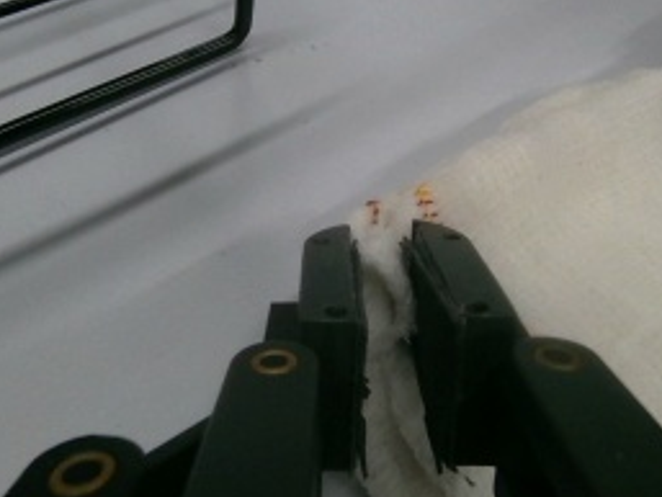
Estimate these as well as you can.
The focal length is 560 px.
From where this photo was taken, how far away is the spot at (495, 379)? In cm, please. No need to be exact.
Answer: Roughly 7 centimetres from the viewpoint.
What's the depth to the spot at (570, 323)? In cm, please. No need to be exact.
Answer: Depth: 9 centimetres.
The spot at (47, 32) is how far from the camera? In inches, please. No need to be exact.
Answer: The camera is 5 inches from the spot at (47, 32).
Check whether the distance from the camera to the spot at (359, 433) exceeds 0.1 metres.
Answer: No.
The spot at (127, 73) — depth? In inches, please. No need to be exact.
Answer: That's 5 inches.
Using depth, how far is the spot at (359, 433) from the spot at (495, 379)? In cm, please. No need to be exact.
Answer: About 2 centimetres.
